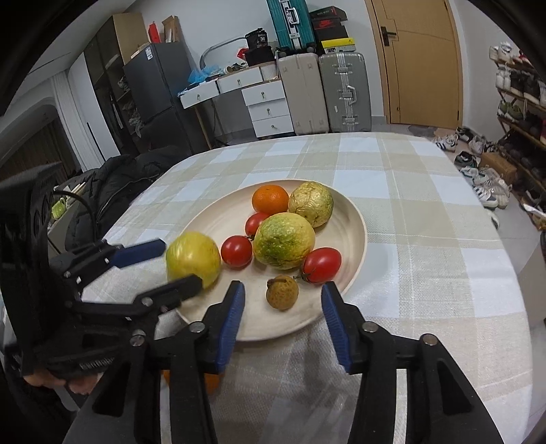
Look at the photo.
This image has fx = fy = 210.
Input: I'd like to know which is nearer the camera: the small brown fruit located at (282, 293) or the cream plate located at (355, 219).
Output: the small brown fruit
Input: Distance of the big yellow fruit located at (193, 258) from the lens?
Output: 15.5 cm
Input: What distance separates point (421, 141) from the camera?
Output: 33.6 cm
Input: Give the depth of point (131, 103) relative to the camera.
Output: 195.0 cm
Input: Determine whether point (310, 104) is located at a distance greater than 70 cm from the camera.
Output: yes
